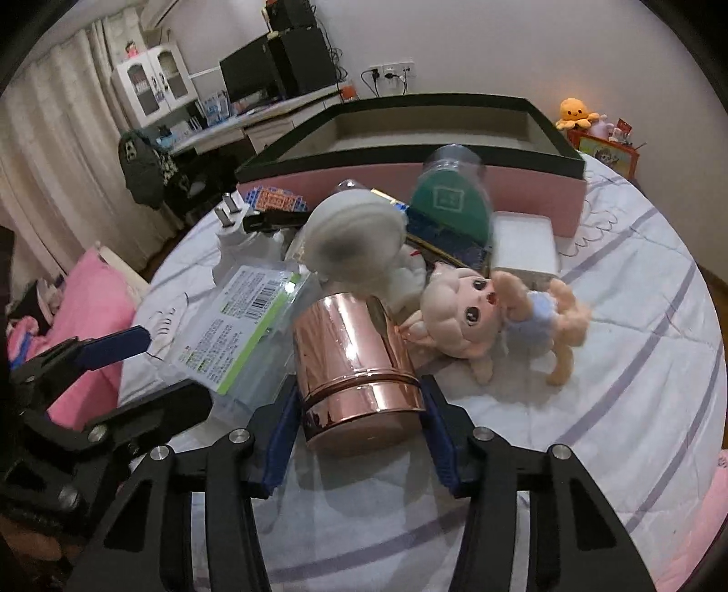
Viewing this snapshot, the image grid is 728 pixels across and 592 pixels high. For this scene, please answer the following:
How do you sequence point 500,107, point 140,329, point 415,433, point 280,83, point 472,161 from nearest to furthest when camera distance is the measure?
point 415,433, point 472,161, point 140,329, point 500,107, point 280,83

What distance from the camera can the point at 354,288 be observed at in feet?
0.42

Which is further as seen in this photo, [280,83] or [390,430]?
[280,83]

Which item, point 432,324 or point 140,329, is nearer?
point 432,324

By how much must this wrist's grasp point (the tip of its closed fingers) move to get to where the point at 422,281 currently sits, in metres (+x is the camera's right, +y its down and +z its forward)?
(0.030, -0.052, 0.006)

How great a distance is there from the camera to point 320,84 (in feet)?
3.40

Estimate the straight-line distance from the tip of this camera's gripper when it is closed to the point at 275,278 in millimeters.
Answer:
71

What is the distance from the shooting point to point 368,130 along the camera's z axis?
0.35 m

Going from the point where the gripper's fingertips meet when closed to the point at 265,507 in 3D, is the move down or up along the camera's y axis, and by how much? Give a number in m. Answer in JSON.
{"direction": "down", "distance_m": 0.048}

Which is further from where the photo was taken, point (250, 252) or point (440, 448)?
point (250, 252)

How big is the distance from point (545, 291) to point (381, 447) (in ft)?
0.37

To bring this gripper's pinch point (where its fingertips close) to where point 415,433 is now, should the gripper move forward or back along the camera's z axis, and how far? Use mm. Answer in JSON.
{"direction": "back", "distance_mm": 27}

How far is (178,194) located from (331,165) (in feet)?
6.11

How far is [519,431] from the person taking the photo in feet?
0.31

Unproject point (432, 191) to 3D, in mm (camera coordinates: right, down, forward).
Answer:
(39, -64, 134)

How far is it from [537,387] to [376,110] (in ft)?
1.28

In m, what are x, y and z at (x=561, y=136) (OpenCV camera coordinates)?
(0.159, -0.138, 0.144)

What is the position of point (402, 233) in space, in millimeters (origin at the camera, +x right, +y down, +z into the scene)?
(19, -35, 119)

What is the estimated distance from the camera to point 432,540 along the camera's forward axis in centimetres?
7.6

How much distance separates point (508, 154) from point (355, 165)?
0.340 feet

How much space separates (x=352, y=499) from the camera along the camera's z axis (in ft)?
0.31

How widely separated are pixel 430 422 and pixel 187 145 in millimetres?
2006

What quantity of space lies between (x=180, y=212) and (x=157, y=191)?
312 millimetres

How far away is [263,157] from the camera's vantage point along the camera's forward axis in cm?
24.1

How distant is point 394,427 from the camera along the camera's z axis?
88 millimetres

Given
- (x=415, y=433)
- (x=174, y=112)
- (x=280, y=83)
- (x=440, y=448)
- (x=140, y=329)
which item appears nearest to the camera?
(x=440, y=448)

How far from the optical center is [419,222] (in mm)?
146
